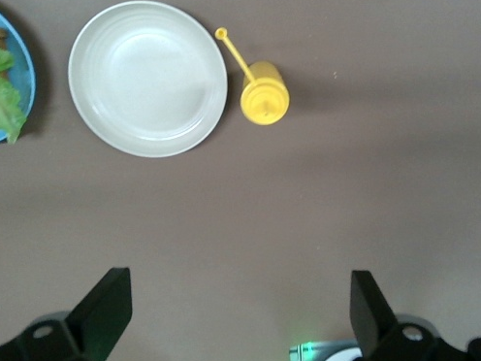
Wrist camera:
* **finger alignment to the plate @ <148, 82>:** left 15 cm / up 10 cm
* **gripper translation to the yellow squeeze bottle:** right 1 cm / up 8 cm / forward 21 cm
* **jaw tips to the plate @ <148, 82> forward along the gripper's pointing direction:** 35 cm
